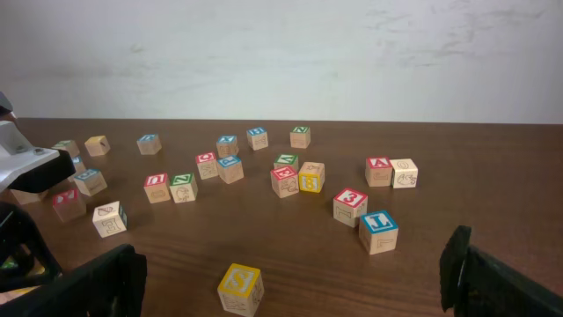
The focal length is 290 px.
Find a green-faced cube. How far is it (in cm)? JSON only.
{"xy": [182, 185], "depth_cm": 40.5}
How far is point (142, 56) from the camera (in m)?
0.665
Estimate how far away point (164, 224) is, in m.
0.377
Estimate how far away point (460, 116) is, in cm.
55.5
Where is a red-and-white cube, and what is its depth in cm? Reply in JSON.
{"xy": [350, 201], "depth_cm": 33.6}
